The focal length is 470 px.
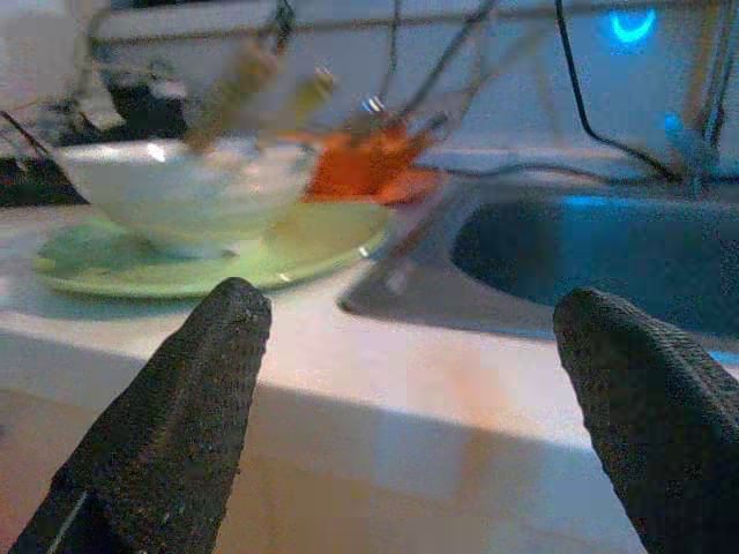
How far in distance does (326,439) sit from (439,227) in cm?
25.9

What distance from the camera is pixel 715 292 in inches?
19.89

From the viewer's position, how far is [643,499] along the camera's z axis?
2.77 inches

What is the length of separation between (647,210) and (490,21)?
29.1 centimetres

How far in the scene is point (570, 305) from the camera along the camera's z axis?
9.5 centimetres

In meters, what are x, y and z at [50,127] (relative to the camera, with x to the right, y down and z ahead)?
(-0.486, -0.226, 0.693)

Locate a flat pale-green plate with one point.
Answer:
(290, 248)

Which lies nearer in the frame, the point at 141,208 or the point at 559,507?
the point at 559,507

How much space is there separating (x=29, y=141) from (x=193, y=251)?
0.564m

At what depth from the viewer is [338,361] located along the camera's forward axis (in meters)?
0.185

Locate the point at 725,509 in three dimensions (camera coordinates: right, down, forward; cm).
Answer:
(4.3, 2.8, 5.5)

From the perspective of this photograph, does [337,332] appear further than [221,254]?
No

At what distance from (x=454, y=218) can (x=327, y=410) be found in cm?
29.8

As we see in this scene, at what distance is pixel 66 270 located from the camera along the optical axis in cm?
25.6

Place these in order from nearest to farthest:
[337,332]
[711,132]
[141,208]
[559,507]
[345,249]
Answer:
[559,507]
[337,332]
[141,208]
[345,249]
[711,132]

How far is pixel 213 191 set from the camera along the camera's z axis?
24.8cm

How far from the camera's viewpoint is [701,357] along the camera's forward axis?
68mm

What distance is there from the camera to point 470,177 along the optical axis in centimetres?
62.4
